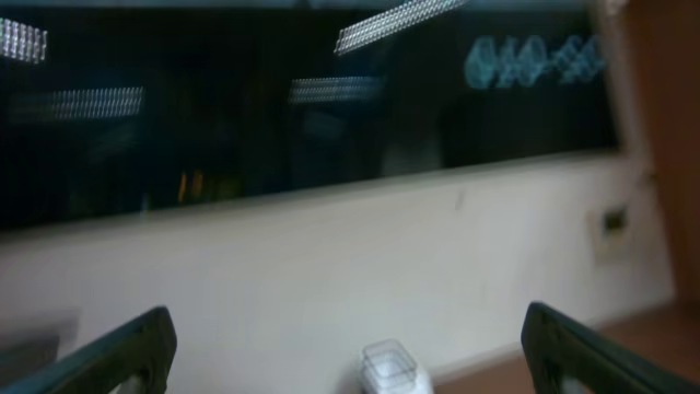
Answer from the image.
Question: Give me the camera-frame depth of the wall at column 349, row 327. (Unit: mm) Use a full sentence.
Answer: The estimated depth of the wall at column 349, row 327 from the camera is 670 mm.

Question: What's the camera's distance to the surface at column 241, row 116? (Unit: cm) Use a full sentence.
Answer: The distance between the lens and the surface at column 241, row 116 is 64 cm.

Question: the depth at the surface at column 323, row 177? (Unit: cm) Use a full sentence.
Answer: The surface at column 323, row 177 sits 68 cm from the camera.

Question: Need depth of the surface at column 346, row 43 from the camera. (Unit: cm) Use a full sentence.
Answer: The distance from the camera to the surface at column 346, row 43 is 72 cm.

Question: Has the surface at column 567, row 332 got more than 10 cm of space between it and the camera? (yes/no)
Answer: No.

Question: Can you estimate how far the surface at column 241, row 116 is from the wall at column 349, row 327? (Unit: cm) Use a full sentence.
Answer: The wall at column 349, row 327 and the surface at column 241, row 116 sit about 44 cm from each other.

